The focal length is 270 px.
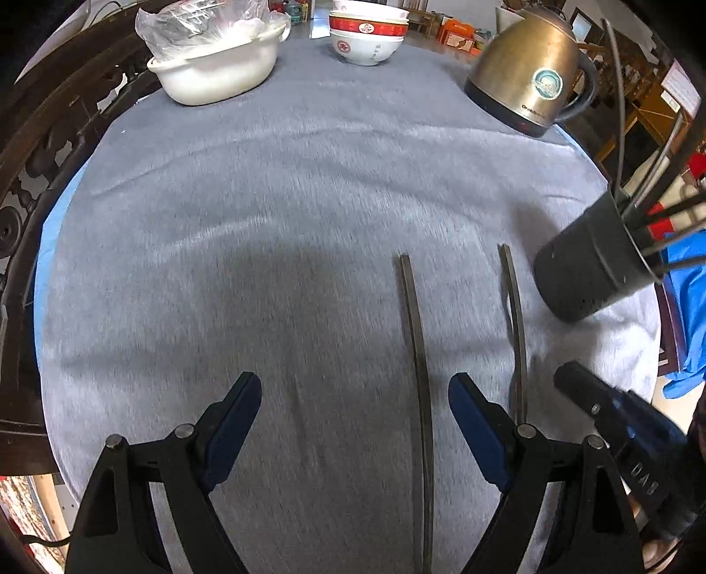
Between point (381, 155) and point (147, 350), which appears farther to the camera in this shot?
point (381, 155)

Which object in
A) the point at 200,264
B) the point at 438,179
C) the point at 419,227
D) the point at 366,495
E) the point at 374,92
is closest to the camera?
the point at 366,495

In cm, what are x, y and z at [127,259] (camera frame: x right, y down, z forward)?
(-17.3, -3.3, 15.4)

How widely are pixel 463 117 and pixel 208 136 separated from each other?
0.991ft

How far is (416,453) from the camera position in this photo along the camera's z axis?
0.445 feet

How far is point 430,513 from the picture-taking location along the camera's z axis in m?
0.122

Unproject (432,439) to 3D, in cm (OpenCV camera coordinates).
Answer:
(4.7, 7.9, 13.9)

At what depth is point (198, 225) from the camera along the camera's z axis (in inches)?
6.69

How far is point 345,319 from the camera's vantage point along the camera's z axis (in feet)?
0.521

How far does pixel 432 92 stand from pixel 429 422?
1.298 ft

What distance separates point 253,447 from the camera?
12.7 centimetres

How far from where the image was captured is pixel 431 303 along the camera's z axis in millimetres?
169

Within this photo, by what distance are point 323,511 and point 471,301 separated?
0.162m

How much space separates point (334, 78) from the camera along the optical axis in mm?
268

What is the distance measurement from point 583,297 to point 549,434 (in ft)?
0.345

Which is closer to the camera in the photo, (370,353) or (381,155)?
(370,353)

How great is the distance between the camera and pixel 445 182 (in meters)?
0.210
